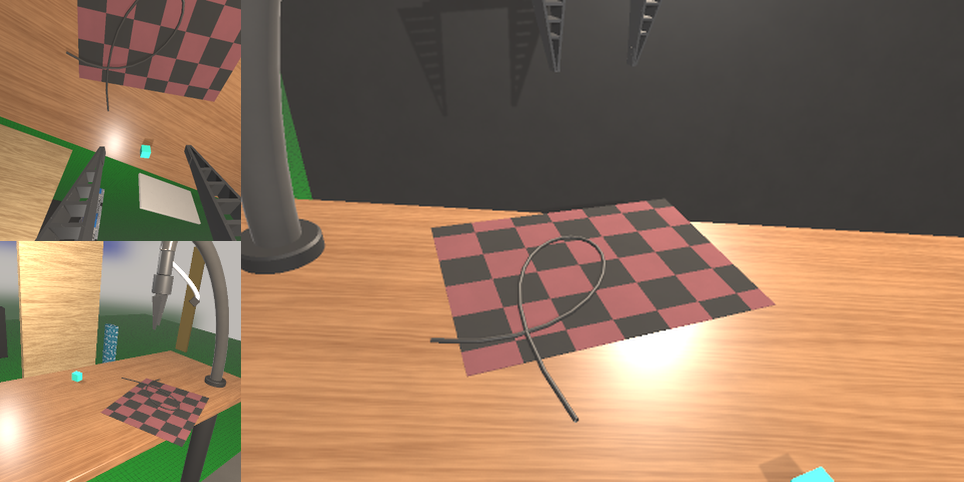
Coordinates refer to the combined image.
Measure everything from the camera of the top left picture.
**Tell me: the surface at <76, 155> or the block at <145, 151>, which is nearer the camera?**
the block at <145, 151>

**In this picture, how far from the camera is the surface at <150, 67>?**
33.6 cm

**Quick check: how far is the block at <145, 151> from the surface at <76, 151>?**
129.5 cm

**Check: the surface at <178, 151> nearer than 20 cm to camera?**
no

